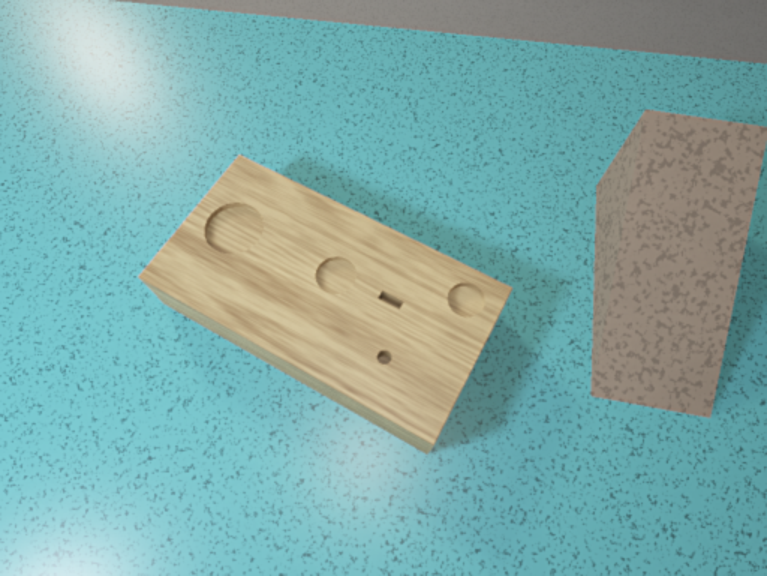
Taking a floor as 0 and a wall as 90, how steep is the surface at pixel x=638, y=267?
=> 27 deg
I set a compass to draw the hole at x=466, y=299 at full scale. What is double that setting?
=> 0.02m
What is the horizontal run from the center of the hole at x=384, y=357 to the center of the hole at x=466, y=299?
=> 0.06m
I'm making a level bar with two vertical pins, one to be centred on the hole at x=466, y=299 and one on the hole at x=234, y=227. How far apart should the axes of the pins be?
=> 0.15m
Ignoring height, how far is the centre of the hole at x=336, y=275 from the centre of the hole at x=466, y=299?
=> 0.08m
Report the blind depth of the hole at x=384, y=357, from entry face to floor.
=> 0.01m
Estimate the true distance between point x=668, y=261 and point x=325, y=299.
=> 0.21m
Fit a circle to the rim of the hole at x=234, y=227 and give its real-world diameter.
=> 0.04m
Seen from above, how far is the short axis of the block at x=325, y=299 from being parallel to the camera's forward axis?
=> 29 deg
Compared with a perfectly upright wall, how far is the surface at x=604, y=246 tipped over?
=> 0 deg
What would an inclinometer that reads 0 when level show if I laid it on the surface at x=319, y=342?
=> 0 deg
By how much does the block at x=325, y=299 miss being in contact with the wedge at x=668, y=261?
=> 0.06m
